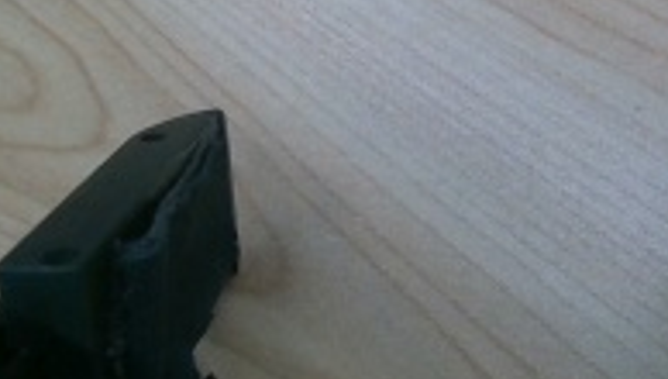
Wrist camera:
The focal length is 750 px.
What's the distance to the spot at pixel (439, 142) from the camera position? Roughly 0.112 metres
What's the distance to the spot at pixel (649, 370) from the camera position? Roughly 0.096 metres
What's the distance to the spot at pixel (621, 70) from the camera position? Roughly 0.112 metres
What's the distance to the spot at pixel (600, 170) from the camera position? Roughly 0.106 metres
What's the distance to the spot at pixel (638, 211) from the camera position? Roughly 0.103 metres
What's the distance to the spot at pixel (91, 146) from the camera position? Roughly 0.119 metres
